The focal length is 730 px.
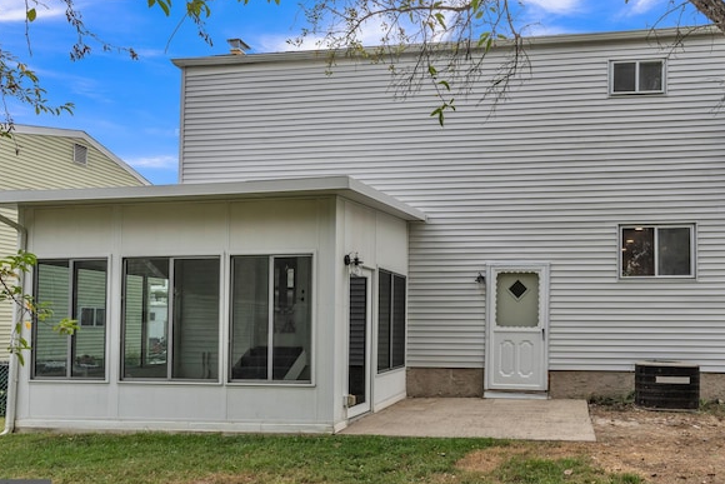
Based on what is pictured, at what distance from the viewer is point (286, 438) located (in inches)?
309

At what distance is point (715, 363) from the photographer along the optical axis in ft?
33.6

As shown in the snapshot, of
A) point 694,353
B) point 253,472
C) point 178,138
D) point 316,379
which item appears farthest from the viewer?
point 178,138

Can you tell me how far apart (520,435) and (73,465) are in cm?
444

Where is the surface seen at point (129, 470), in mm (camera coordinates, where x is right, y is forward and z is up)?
(-2085, 6569, -2046)

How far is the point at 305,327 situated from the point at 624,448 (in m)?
3.54

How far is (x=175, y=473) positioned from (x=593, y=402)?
6.30 m

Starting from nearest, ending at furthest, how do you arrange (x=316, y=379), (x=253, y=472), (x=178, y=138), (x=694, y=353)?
(x=253, y=472) < (x=316, y=379) < (x=694, y=353) < (x=178, y=138)

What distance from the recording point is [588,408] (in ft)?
32.0

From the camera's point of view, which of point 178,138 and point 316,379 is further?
point 178,138

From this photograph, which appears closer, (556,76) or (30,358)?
(30,358)

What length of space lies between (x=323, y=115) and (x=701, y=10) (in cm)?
610

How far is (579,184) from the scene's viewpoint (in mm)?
10769

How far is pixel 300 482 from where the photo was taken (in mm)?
6099

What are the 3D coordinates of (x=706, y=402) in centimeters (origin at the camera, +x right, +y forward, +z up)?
(478, 1017, -222)

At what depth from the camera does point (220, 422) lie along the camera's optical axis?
27.3 ft

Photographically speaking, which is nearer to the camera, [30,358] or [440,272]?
[30,358]

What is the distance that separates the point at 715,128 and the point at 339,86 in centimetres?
560

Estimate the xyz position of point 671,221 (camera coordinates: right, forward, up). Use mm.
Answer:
(4416, 10453, 285)

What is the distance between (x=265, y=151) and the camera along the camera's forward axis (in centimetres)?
1186

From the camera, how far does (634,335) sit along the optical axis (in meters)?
10.5

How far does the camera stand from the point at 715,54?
10.5m

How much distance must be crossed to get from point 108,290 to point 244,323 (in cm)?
176
